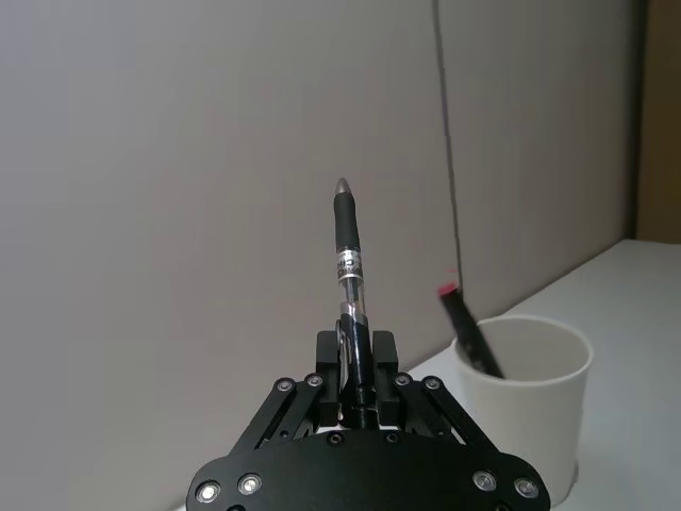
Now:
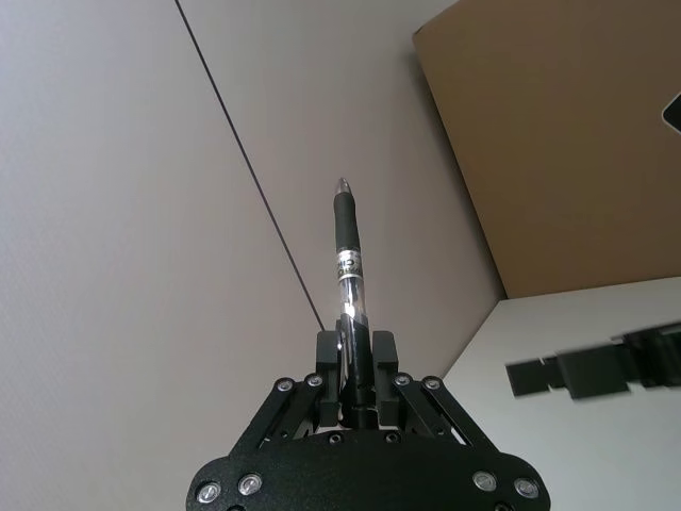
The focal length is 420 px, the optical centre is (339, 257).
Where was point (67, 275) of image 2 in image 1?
[255, 55]
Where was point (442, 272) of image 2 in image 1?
[578, 186]
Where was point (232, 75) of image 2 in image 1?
out of view
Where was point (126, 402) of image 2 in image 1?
[277, 192]
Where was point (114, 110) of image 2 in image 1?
out of view
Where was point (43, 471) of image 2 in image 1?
[208, 221]
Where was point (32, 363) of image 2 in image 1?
[215, 126]
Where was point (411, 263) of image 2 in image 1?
[551, 165]
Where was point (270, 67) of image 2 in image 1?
out of view
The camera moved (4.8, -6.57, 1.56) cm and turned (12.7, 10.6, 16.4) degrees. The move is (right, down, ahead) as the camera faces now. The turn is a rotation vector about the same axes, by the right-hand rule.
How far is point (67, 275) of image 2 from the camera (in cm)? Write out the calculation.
Match in image 1: (255, 55)
Lens distortion: small
With the camera's turn undone = (255, 55) rotated by (-12.7, -10.6, -16.4) degrees = (139, 192)
Disparity in y = 192 - 275 = -83 px
Pixels from centre = 192 - 257 = -65 px
Depth = (focal length * move down - pixels from centre * move ahead) / disparity = (420 * (-6.57) - (-65) * 1.56) / (-83) = (-2759.4 - (-101.4)) / (-83) = -2658 / (-83) = 32.0 cm
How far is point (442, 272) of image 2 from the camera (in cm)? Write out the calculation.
Match in image 1: (578, 186)
Lens distortion: small
With the camera's turn undone = (578, 186) rotated by (-12.7, -10.6, -16.4) degrees = (466, 233)
Disparity in y = 233 - 272 = -39 px
Pixels from centre = 233 - 257 = -24 px
Depth = (focal length * move down - pixels from centre * move ahead) / disparity = (420 * (-6.57) - (-24) * 1.56) / (-39) = (-2759.4 - (-37.44)) / (-39) = -2721.96 / (-39) = 69.8 cm
